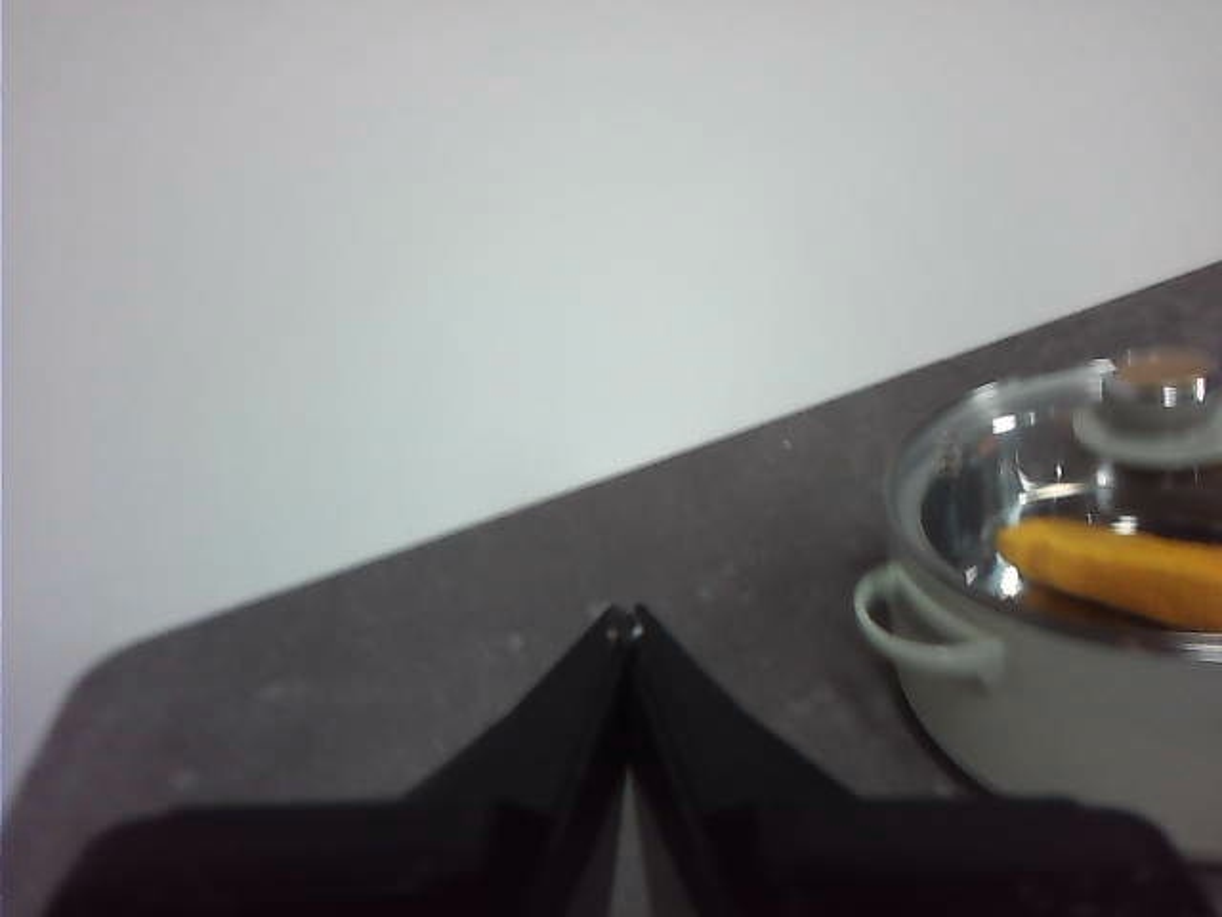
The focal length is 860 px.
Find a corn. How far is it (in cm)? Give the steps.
Position in the image: (1125, 566)
Endpoints: (1105, 607), (1117, 533)
Size in the image = sqrt((1117 - 1105)**2 + (607 - 533)**2) = 75 px
Actual size ~ 3.9 cm
Distance = focal length * actual size / size in the image = 860 * 3.9 / 75 = 44.7 cm
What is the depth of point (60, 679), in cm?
77.6
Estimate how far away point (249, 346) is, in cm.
71.4
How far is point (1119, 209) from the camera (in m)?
0.89
